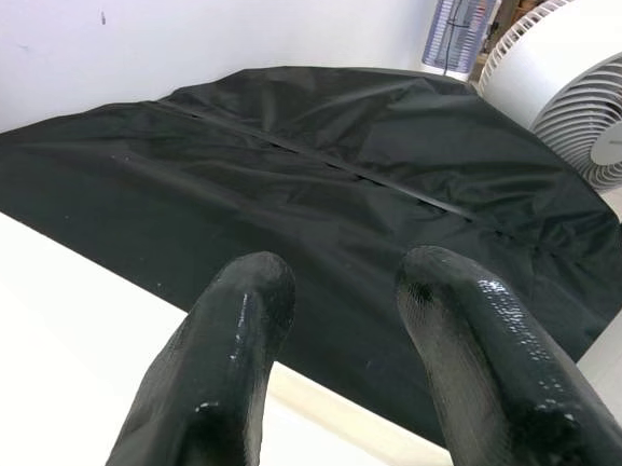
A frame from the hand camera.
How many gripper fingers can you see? Two
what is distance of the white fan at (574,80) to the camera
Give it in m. 0.576 m
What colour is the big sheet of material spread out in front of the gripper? Black
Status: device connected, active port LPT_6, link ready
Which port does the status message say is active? The active port is LPT_6.
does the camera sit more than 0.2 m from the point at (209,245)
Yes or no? Yes
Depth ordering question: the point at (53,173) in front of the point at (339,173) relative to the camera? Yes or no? Yes
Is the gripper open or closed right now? Open
